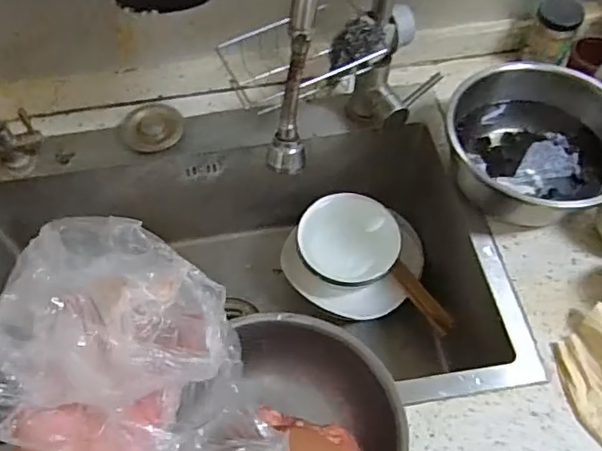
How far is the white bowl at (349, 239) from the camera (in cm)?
78.8
